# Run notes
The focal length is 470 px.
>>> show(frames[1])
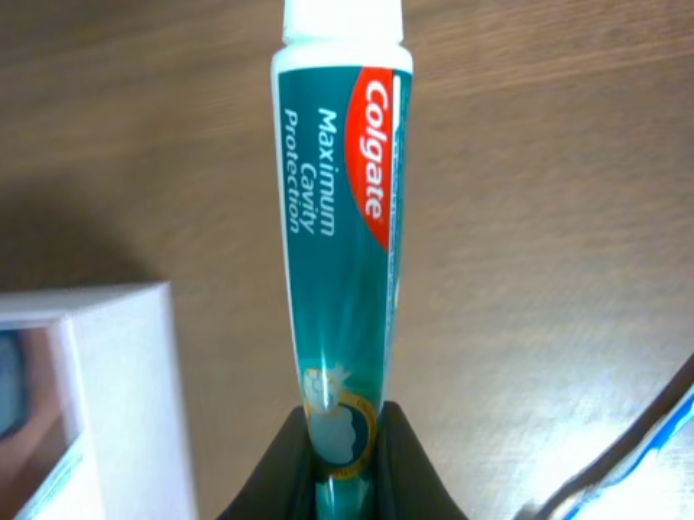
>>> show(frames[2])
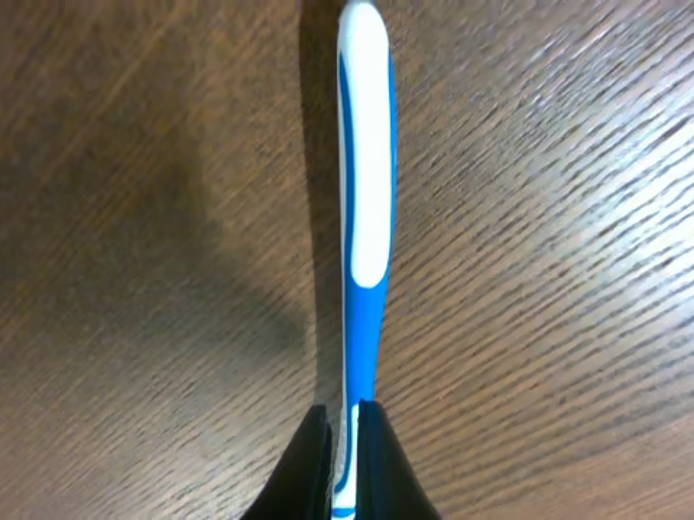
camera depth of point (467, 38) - 3.3 inches
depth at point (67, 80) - 3.4 inches
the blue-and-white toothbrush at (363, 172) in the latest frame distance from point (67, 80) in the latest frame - 2.3 inches
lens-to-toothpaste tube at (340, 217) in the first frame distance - 2.8 inches
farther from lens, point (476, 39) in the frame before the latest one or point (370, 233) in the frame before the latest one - point (476, 39) in the frame before the latest one
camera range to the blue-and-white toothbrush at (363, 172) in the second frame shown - 3.4 inches
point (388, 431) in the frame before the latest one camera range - 3.1 inches
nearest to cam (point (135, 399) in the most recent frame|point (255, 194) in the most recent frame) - point (255, 194) in the most recent frame
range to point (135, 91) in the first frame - 10.6 inches
